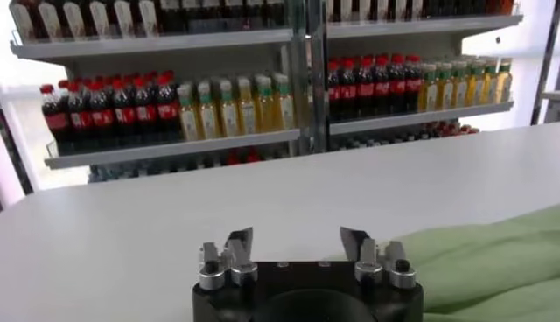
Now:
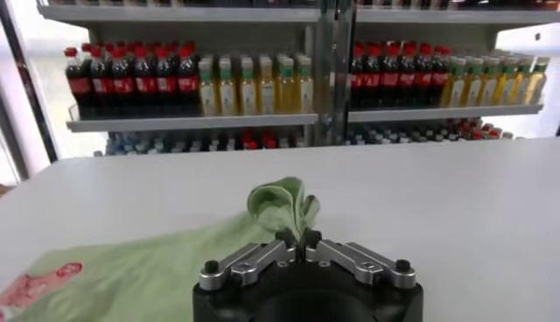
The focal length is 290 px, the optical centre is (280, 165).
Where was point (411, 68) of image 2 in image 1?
[385, 77]
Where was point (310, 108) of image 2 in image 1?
[291, 123]
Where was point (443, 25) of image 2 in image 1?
[410, 37]
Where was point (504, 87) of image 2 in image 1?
[475, 89]
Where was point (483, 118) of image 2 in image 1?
[460, 120]
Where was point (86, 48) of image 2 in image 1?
[63, 84]
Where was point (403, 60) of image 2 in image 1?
[377, 71]
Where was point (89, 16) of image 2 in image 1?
[65, 52]
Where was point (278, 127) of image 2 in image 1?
[262, 146]
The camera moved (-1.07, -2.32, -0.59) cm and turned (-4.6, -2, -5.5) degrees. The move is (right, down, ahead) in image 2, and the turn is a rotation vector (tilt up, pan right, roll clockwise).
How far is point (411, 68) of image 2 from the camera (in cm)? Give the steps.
Match in image 1: (385, 77)
Lens distortion: small
With the camera's turn undone = (385, 77) rotated by (4.6, 2, 5.5) degrees = (409, 61)
Disparity in y = 61 − 68 = -7 px, too small to triangulate
Depth by eye ≈ 110.1 cm
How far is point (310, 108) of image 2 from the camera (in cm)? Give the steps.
Match in image 1: (291, 123)
Lens distortion: small
With the camera's turn undone = (291, 123) rotated by (4.6, 2, 5.5) degrees = (307, 101)
Disparity in y = 101 − 108 = -7 px, too small to triangulate
Depth by eye ≈ 109.3 cm
